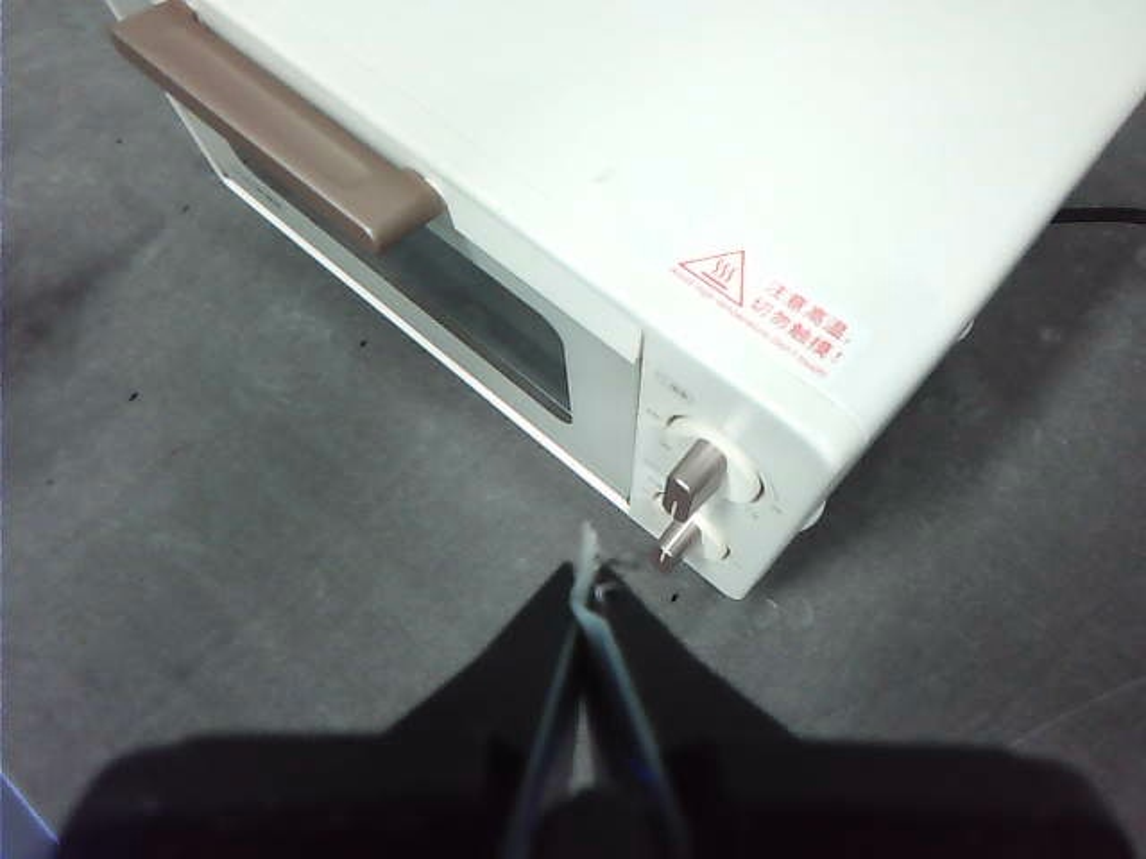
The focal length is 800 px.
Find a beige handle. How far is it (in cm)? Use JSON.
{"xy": [348, 187], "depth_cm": 25.0}
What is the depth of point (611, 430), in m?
0.310
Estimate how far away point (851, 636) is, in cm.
37.7
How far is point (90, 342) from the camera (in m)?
0.442
